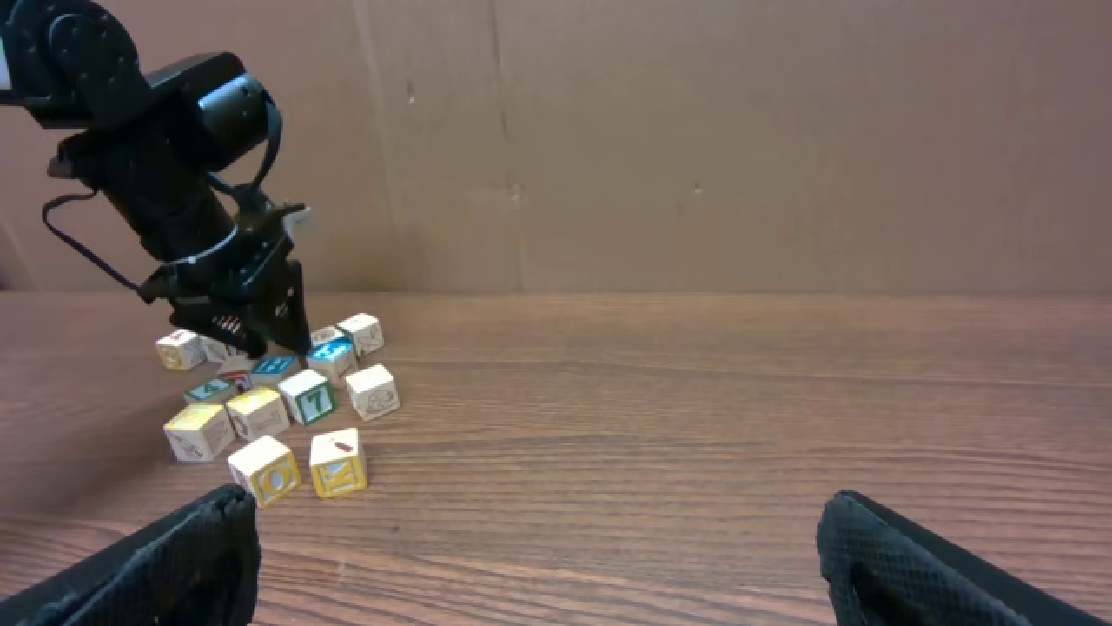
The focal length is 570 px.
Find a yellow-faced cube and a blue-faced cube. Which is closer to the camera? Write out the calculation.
Yellow-faced cube: pixel (337, 461), depth ≈ 36.3 cm
Blue-faced cube: pixel (306, 388), depth ≈ 44.1 cm
Comparison: 36.3 < 44.1
Answer: yellow-faced cube
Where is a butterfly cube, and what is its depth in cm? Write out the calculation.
Location: (372, 390)
Edges: (365, 368), (380, 415)
Size in the image = sqrt((380 - 365)^2 + (415 - 368)^2) = 49 px
True size ≈ 3.9 cm
Distance from the camera = focal length * true size / size in the image = 570 * 3.9 / 49 = 45.4 cm
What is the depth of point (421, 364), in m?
0.523
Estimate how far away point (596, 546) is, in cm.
31.7
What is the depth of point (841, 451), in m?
0.369
